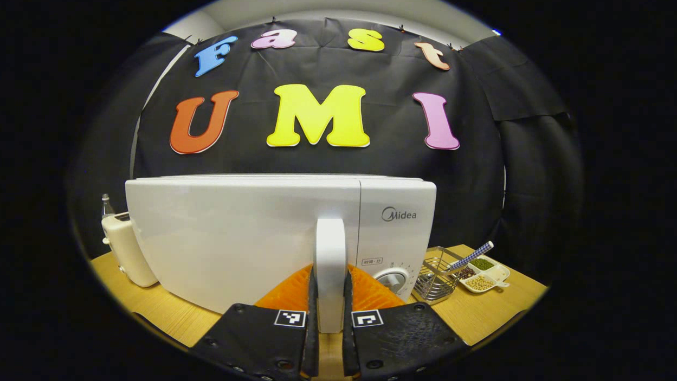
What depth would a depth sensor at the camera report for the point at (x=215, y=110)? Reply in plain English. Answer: Somewhere near 45.9 cm.
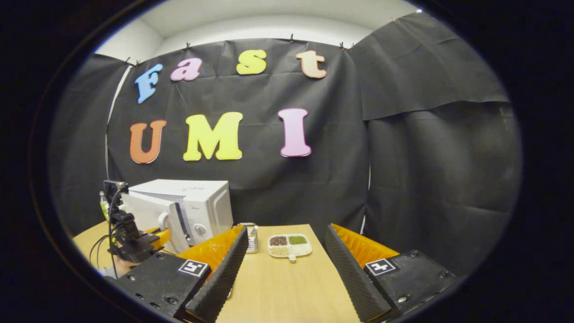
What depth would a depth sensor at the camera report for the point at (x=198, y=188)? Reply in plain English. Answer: Somewhere near 53.7 cm.
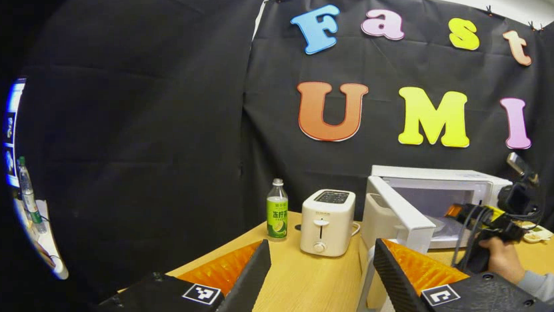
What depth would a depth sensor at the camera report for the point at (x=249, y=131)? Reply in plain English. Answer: Somewhere near 99.2 cm.
